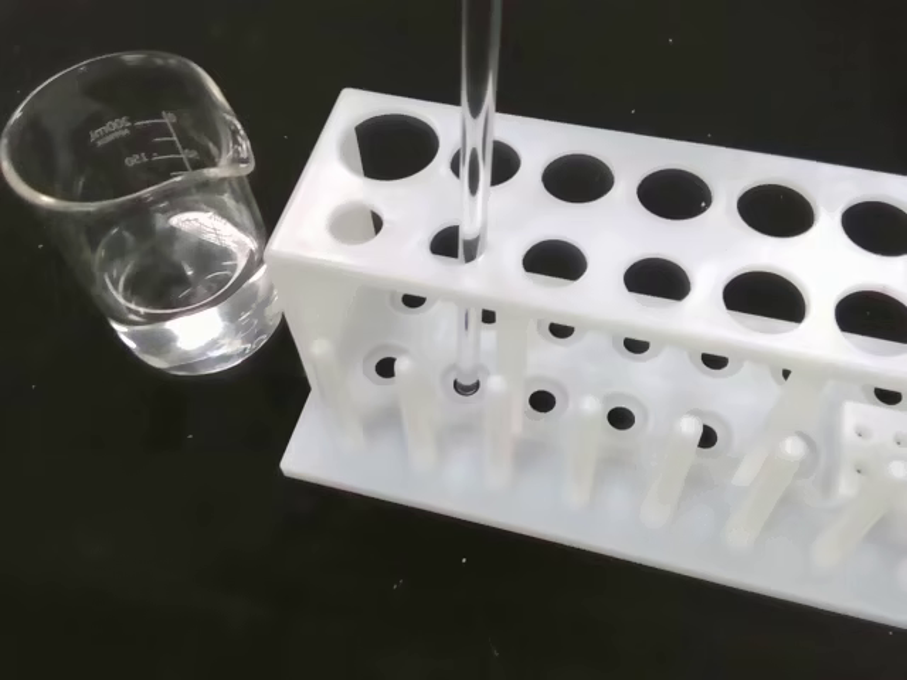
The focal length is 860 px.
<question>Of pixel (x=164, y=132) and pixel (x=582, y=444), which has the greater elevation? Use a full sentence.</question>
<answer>The one that's higher is pixel (x=164, y=132).</answer>
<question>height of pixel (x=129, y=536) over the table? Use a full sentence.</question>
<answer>Relative to the table, the height of pixel (x=129, y=536) is 0.0 centimetres.</answer>
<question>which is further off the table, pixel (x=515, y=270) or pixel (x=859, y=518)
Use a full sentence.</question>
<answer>The one that's higher is pixel (x=515, y=270).</answer>
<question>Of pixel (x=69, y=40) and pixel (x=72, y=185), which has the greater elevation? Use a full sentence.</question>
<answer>Of pixel (x=69, y=40) and pixel (x=72, y=185), pixel (x=72, y=185) is higher.</answer>
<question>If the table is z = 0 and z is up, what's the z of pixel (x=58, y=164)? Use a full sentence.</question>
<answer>Relative to the table, the height of pixel (x=58, y=164) is 7.8 centimetres.</answer>
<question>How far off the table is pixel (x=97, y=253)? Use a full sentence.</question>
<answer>Measured up from the table, pixel (x=97, y=253) is at 6.9 centimetres.</answer>
